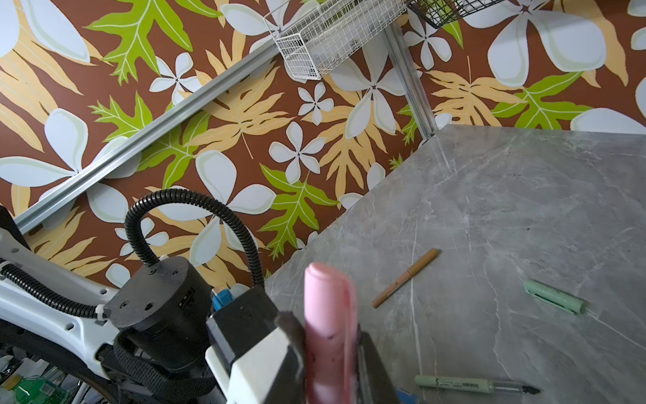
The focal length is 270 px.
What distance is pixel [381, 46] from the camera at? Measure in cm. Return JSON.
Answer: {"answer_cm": 70.8}
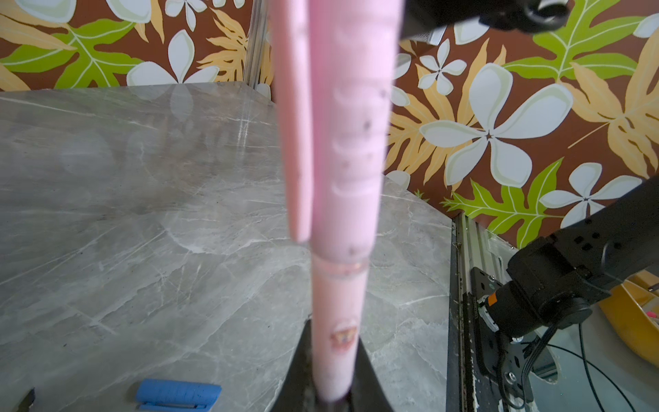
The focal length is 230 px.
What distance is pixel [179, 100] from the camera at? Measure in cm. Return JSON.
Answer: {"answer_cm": 49.2}
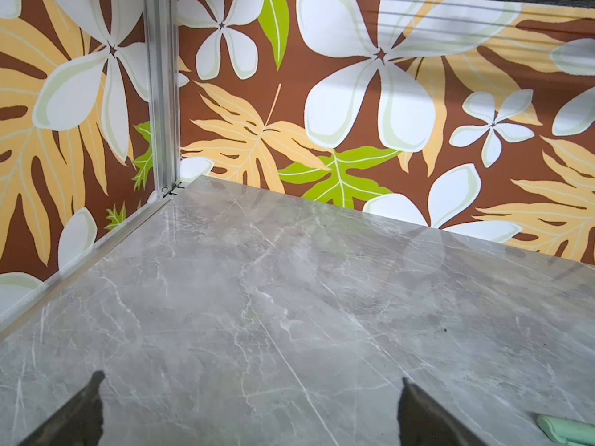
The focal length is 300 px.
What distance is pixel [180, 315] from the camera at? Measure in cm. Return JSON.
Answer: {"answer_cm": 27.4}
